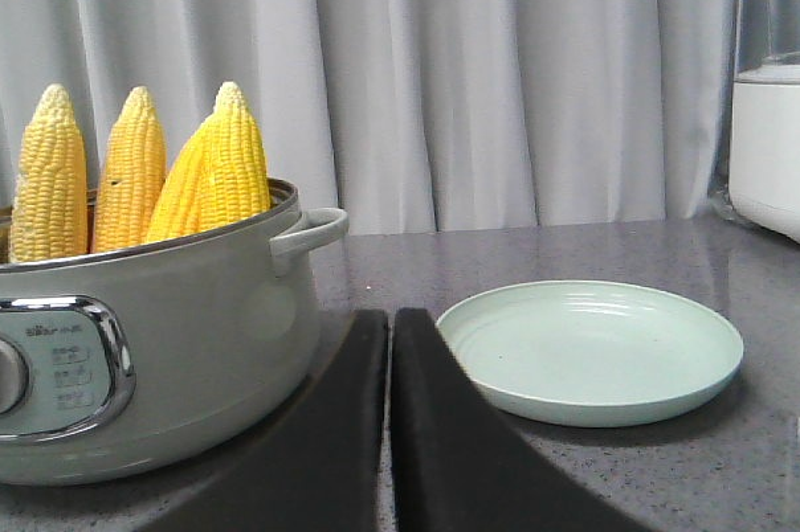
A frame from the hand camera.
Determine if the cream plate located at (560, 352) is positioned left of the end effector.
Nope.
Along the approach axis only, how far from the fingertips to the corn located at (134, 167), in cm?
36.9 cm more.
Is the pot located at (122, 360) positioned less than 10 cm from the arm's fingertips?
Nope.
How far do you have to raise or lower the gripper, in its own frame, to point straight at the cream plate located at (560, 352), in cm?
Go 19.8 cm down.
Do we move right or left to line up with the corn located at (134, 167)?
Left!
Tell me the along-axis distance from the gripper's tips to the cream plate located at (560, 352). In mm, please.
287 mm ahead.
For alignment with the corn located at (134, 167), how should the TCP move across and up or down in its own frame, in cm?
The gripper should go 18.8 cm left and 8.8 cm down.
